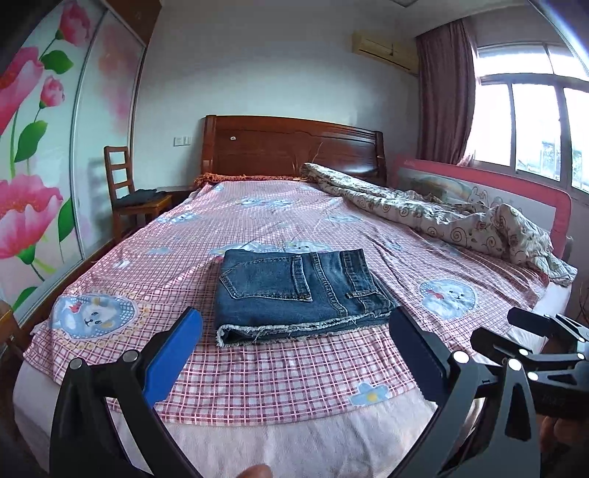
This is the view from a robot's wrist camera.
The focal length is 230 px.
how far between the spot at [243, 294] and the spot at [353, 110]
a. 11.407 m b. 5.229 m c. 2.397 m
c
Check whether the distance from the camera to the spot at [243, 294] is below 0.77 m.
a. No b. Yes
b
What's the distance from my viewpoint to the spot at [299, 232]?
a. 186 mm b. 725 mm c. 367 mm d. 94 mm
b
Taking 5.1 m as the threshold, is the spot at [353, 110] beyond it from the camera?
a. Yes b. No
b
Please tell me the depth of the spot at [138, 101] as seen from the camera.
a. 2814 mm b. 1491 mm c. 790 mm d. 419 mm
b
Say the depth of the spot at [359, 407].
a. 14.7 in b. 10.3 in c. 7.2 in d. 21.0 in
c
